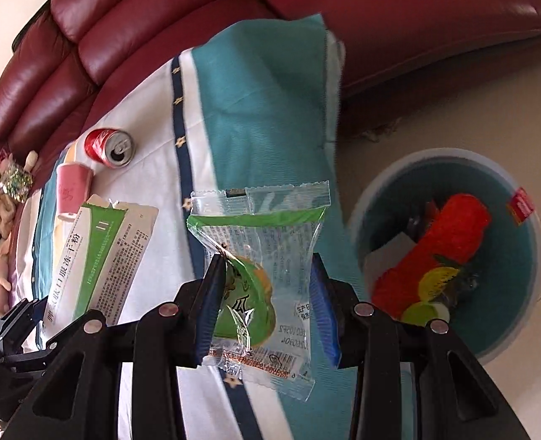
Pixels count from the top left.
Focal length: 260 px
How far is the point at (445, 200) from where the picture was taken? It's about 0.288 m away.
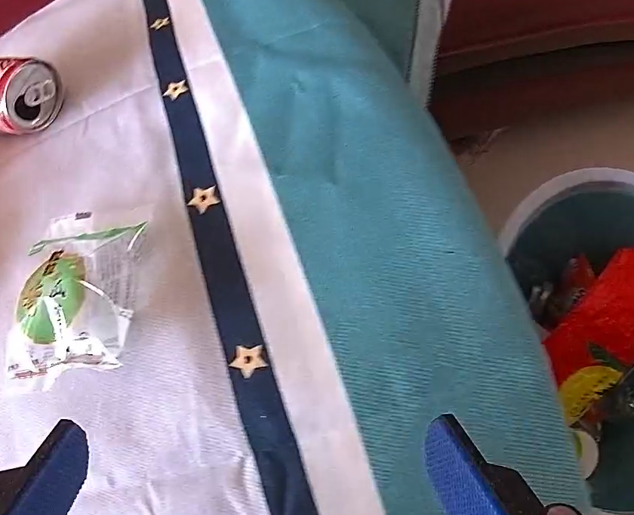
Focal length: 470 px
How far is the point at (239, 380) from where the picture was taken? It's about 0.199 m away.
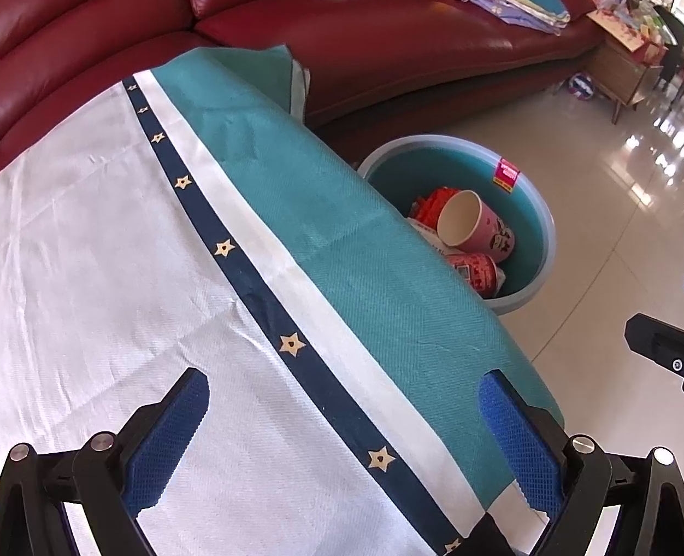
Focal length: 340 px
How far is the point at (521, 310) from where the picture was taken? It's about 0.745 m away.
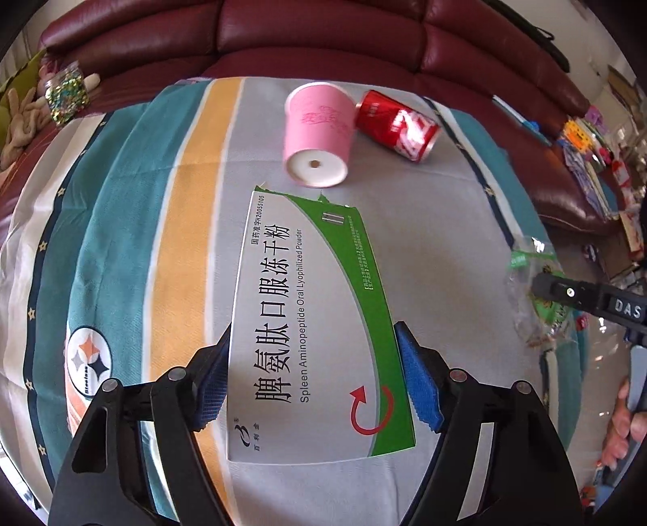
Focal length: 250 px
How far is the point at (403, 68) from where the picture was taken? It's about 0.615 m away.
